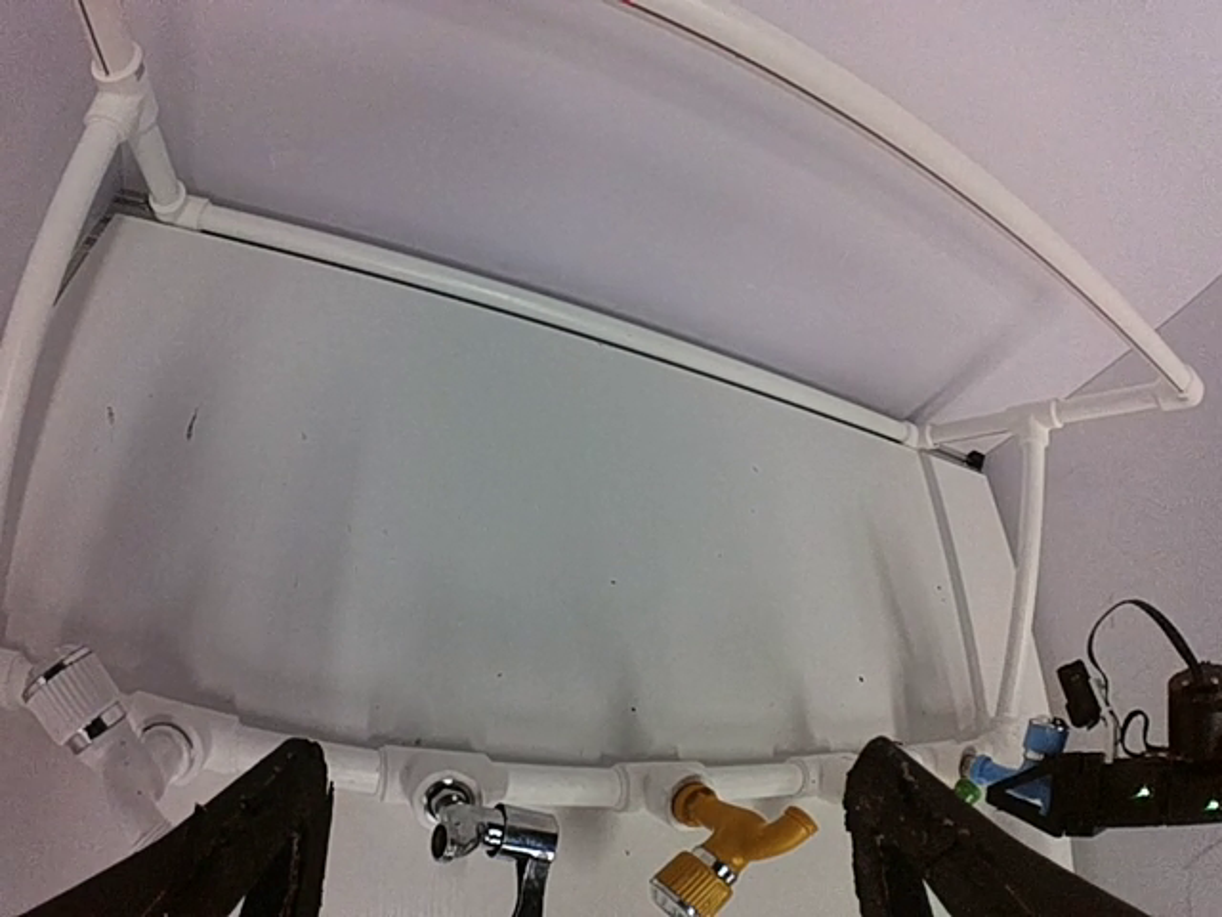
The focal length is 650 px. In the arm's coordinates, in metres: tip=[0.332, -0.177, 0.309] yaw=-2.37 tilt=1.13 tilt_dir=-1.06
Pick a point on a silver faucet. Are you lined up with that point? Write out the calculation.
Silver faucet: at (487, 831)
Going straight down, the gripper lands at: (341, 812)
Error right in the image ≈ 0.058 m
Error up in the image ≈ -0.005 m
Image right, in the arm's axes = (cos(yaw), sin(yaw)) = (cos(-2.37), sin(-2.37)) = (-0.717, -0.697)
Image up, in the arm's axes = (-sin(yaw), cos(yaw)) = (0.697, -0.717)
Move = error right · image right + error up · image up = 0.058 · (-0.717, -0.697) + (-0.005) · (0.697, -0.717) = (-0.045, -0.037) m
Target = tip + move = (0.332, -0.177) + (-0.045, -0.037) = (0.287, -0.214) m
Length of the move = √((-0.045)² + (-0.037)²) = 0.058 m
Lined up (within 0.02 m)? 0.058 ≥ 0.02, so no
